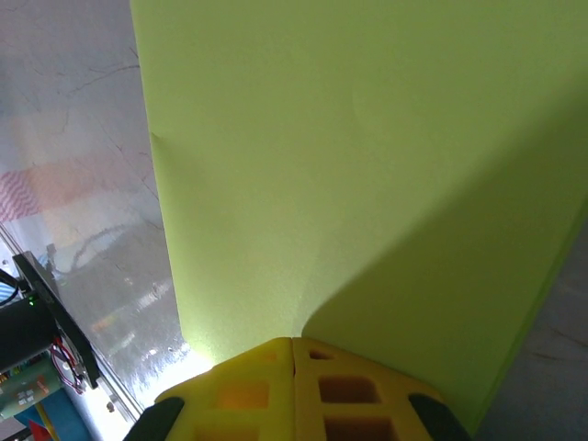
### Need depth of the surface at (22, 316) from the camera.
36 cm

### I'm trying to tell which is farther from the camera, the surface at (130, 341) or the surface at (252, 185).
The surface at (130, 341)

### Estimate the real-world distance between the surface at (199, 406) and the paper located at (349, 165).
5 cm

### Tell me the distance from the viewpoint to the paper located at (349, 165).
6 cm

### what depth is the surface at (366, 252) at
7 cm

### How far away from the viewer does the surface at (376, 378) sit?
7 cm

